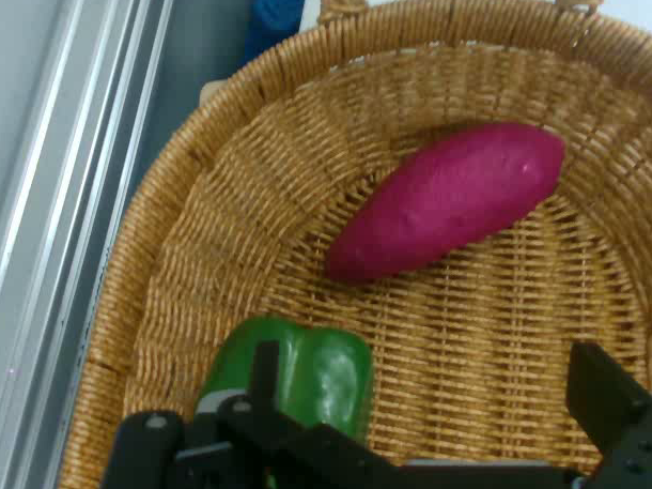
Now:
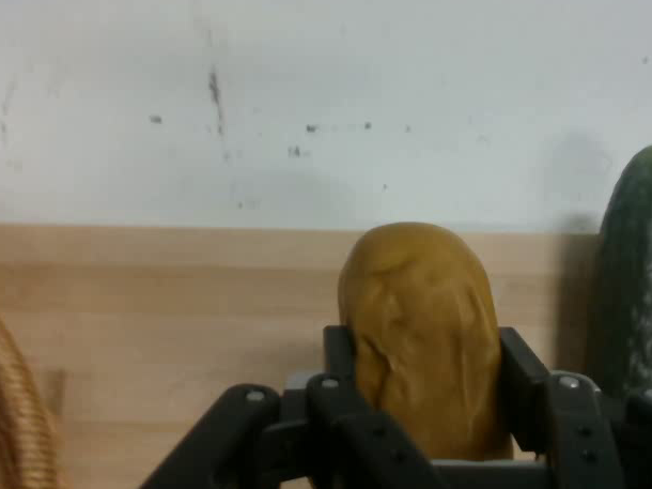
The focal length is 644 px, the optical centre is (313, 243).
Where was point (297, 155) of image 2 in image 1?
out of view
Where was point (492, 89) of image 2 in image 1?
out of view
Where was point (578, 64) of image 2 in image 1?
out of view
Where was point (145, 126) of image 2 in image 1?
out of view
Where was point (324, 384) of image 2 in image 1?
on the gripper
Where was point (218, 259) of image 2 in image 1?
out of view
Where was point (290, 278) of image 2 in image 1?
out of view
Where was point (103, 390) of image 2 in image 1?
out of view
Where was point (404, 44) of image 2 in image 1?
out of view
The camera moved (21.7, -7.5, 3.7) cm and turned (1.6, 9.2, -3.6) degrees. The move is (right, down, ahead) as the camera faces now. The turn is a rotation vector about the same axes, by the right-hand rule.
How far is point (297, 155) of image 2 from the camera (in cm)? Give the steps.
Same point in image 1: out of view, so can't triangulate
Depth: about 34.2 cm
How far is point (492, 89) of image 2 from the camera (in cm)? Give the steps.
Same point in image 1: out of view, so can't triangulate
Depth: about 35.0 cm
